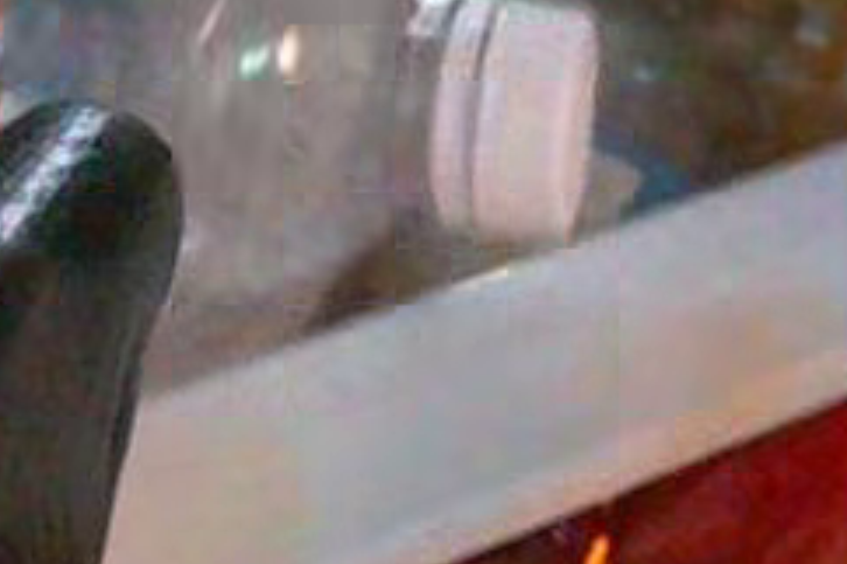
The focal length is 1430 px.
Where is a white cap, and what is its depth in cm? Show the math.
Pixel: (512, 120)
Endpoints: (499, 241), (526, 1)
Size in pixels = sqrt((526 - 499)^2 + (241 - 1)^2) = 242 px
Physical size: about 2.9 cm
Distance = focal length * physical size / size in pixels = 1430 * 2.9 / 242 = 17.1 cm
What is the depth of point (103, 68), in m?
0.164
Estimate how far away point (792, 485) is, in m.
0.339
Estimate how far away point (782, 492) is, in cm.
33.9
